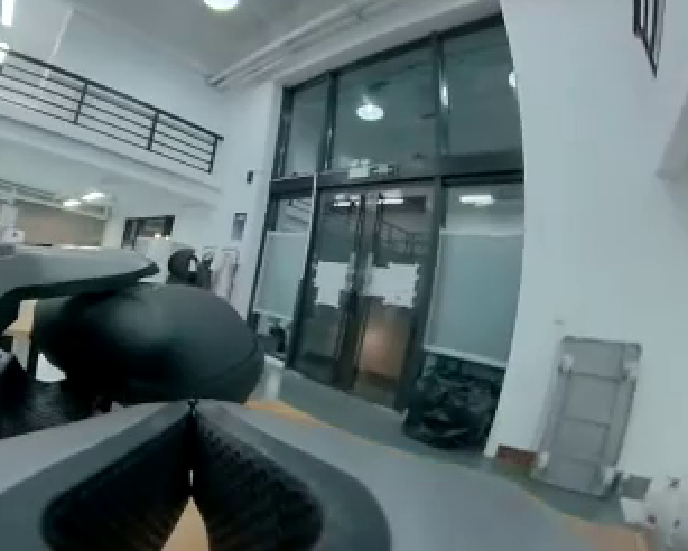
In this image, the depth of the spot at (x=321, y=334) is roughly four hundred thirty-two centimetres.
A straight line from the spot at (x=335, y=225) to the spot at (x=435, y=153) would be one hundred forty-seven centimetres long.
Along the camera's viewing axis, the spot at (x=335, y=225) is four hundred forty-two centimetres out.
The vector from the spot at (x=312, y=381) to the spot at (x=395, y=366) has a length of one hundred six centimetres.
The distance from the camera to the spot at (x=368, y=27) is three hundred ninety centimetres.
